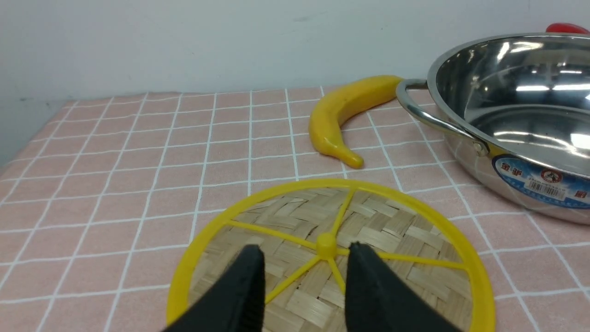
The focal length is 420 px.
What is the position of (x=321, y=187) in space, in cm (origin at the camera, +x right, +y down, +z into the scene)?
(2.1, 1.4, 36.9)

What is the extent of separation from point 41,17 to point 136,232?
33.0 centimetres

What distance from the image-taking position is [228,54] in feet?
1.787

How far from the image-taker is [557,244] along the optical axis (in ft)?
1.057

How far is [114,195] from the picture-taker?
398 mm

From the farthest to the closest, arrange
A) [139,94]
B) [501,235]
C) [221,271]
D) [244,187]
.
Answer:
[139,94], [244,187], [501,235], [221,271]

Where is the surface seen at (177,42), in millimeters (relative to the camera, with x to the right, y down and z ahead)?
(-152, -164, 532)

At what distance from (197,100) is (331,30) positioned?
0.196m

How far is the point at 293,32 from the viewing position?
53.1 centimetres

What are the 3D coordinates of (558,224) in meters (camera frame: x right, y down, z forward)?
(0.212, 0.043, 0.339)

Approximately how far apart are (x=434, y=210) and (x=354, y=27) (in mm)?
280

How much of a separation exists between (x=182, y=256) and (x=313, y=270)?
117 millimetres

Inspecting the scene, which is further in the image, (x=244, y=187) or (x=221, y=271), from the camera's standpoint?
(x=244, y=187)

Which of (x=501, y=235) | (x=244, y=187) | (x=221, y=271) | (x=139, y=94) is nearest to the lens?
(x=221, y=271)

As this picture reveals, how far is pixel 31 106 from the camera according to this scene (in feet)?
1.897

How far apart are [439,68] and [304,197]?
0.617 ft

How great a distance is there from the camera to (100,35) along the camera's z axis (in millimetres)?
522

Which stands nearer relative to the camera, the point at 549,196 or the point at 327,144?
the point at 549,196

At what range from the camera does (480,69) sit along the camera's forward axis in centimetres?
45.8

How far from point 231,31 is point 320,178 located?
25.4 cm

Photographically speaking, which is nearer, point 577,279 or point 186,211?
point 577,279

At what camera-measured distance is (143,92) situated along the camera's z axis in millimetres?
573

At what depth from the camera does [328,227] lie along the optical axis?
30.5 centimetres
